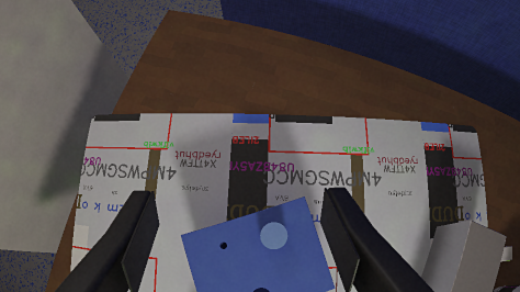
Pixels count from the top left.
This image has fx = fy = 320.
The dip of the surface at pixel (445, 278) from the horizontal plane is 90°.
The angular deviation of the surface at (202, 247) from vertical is 90°.
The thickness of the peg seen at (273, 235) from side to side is 2.4 cm.
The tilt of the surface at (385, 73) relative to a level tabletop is 0°.
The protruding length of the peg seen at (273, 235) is 1.5 cm.
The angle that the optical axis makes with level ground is 71°.
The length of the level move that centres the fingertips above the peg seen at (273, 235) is 1.8 cm.
